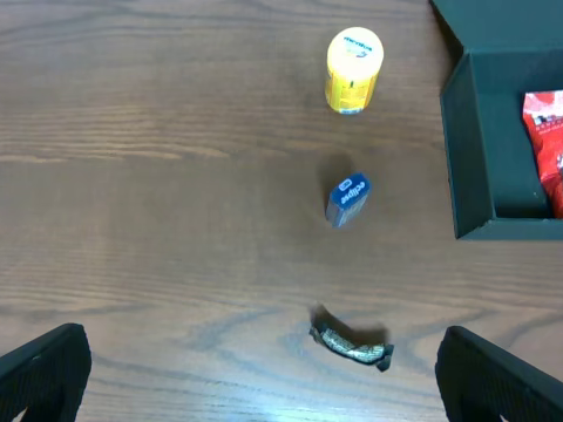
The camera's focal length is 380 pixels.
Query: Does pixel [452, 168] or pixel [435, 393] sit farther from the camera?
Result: pixel [452, 168]
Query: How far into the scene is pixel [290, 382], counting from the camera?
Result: 0.390 metres
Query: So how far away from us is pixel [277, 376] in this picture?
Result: 0.392 metres
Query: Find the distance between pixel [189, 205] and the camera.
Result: 0.451 metres
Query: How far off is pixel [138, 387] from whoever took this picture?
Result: 0.396 metres
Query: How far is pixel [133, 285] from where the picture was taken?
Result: 0.428 metres
